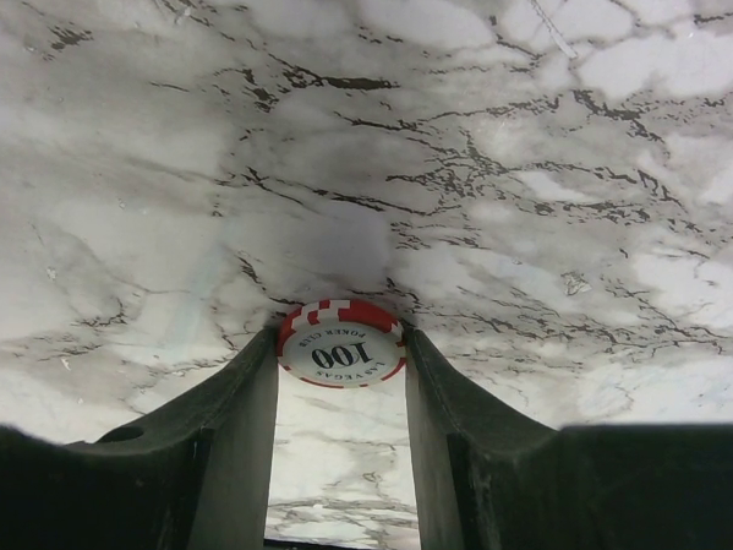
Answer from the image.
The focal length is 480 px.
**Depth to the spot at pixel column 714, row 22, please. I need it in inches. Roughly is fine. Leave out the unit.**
3

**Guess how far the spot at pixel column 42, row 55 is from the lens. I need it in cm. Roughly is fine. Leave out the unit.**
9

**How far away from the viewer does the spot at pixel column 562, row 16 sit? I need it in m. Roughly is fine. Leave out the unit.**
0.08

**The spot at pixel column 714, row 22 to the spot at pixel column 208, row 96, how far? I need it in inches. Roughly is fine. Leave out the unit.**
4

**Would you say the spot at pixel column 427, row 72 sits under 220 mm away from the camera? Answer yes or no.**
Yes.

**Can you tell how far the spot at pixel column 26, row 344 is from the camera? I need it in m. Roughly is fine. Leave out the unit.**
0.15

